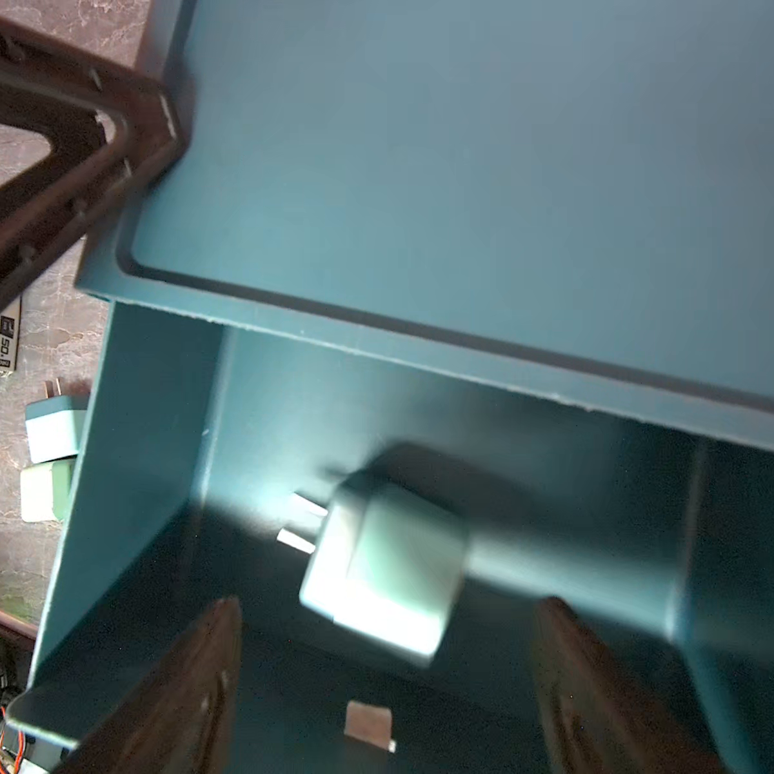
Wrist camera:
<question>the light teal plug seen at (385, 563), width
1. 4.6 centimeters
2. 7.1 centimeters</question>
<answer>1. 4.6 centimeters</answer>
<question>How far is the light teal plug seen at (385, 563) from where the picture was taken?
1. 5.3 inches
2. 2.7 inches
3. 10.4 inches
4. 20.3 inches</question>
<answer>1. 5.3 inches</answer>
